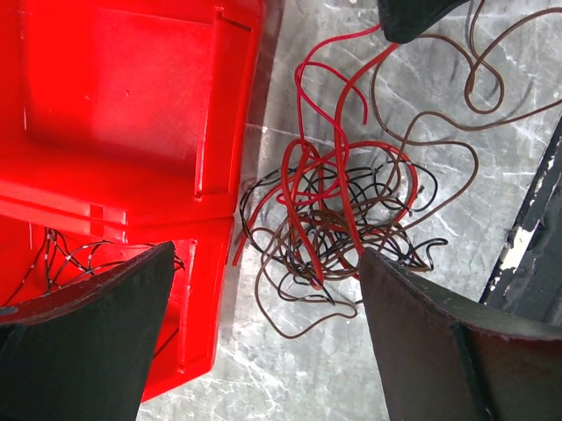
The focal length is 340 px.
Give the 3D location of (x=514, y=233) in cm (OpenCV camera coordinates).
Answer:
(15.1, 1.4, 21.9)

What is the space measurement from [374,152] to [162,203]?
0.432 feet

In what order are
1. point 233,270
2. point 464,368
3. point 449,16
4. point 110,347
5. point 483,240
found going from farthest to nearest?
point 233,270 → point 483,240 → point 449,16 → point 110,347 → point 464,368

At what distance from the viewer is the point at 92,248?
265mm

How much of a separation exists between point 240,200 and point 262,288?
6.9 centimetres

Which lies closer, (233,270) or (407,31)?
(407,31)

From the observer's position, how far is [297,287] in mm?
253

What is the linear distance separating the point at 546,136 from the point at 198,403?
327 millimetres

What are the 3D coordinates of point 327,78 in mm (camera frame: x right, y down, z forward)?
(30, -82, 210)

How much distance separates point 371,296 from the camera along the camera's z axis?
129mm

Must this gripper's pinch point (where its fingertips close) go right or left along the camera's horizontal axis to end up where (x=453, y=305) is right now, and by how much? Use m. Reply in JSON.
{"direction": "right", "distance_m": 0.048}

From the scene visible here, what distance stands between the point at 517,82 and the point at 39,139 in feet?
1.04

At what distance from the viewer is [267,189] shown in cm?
23.6

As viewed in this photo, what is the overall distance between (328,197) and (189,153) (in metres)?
0.10

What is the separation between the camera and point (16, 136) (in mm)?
240

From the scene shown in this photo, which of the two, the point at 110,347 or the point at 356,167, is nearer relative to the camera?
the point at 110,347

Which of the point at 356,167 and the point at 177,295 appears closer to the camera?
the point at 356,167

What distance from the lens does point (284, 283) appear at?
0.25m

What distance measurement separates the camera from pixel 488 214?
0.717 ft

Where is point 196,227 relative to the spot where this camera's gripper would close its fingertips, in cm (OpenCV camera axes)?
(-4.2, -0.9, 4.7)

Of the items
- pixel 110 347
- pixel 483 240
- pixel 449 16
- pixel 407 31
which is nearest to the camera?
pixel 110 347

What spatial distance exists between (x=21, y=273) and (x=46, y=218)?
0.13 m

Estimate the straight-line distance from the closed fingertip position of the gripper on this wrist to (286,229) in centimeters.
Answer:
9.2

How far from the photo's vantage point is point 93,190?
17.9 cm

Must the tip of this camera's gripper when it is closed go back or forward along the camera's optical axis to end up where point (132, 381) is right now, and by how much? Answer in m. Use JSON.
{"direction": "back", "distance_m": 0.040}

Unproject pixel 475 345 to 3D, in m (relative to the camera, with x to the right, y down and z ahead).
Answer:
(0.035, 0.024, 0.061)

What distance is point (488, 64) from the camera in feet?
0.64
